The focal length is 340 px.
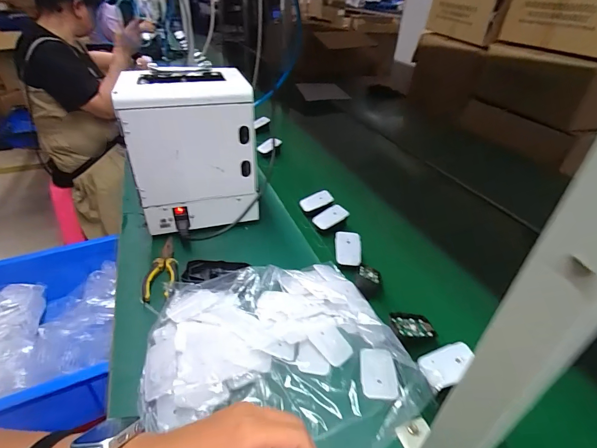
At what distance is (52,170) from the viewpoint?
1.272 meters

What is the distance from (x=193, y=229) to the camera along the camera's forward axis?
26.11 inches

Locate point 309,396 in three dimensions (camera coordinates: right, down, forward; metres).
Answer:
(0.013, 0.213, 0.416)

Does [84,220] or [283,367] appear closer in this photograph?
[283,367]

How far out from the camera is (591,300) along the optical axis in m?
0.178

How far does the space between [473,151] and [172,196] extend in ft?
4.419

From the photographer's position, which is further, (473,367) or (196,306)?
(196,306)

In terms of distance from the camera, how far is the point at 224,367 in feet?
1.373

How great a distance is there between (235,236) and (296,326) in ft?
0.873

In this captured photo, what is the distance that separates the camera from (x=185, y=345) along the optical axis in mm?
437

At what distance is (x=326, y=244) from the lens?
2.375 feet

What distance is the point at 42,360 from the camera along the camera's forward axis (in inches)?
24.17

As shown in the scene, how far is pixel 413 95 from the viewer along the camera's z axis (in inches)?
62.79

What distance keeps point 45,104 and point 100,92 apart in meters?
0.183

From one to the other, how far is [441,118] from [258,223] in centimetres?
120.7

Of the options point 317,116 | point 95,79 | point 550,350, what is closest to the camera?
point 550,350

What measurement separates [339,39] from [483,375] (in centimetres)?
196.7

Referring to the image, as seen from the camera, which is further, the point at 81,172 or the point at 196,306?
the point at 81,172

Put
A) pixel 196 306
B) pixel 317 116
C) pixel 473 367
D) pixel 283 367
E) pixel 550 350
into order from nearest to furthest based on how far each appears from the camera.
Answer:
pixel 550 350 < pixel 473 367 < pixel 283 367 < pixel 196 306 < pixel 317 116

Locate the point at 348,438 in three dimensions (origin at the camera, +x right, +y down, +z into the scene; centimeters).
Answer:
(5.5, 24.0, 37.8)

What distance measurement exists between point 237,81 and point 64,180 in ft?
3.430

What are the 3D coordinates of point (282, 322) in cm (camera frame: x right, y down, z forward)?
(-2.4, 14.0, 48.0)

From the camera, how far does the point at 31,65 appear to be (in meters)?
1.058
